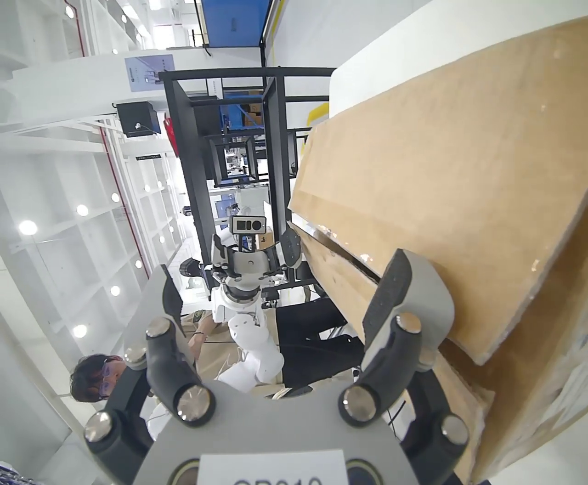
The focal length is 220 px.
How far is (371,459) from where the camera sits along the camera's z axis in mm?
48

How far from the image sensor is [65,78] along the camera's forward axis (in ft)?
7.163

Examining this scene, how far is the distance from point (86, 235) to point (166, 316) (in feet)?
15.387

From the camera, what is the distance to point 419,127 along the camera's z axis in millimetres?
116

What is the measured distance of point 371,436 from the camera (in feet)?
0.169

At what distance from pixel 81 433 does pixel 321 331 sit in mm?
3842

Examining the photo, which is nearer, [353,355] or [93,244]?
[353,355]

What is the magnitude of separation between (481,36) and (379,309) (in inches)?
13.09

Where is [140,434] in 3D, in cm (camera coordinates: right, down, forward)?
(-4.4, 5.8, 6.4)

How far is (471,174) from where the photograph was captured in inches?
3.43

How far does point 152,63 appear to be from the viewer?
7.457ft

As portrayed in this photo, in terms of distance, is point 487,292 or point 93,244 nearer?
point 487,292

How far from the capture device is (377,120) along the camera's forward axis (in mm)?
149

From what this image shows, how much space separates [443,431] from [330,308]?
82.5cm

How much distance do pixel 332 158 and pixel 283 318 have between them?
72.0 centimetres

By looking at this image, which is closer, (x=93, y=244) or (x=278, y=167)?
(x=278, y=167)

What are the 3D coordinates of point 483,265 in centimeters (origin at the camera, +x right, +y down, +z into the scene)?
(7.0, 0.8, 7.6)

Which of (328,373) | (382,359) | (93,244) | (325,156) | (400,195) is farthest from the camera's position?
(93,244)

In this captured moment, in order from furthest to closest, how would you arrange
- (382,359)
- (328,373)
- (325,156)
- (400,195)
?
(328,373) → (325,156) → (400,195) → (382,359)

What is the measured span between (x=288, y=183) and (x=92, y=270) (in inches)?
168.80

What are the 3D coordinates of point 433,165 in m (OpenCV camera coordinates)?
(0.071, -0.037, 0.105)

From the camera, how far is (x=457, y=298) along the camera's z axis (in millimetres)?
84

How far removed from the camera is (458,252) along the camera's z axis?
0.084 meters
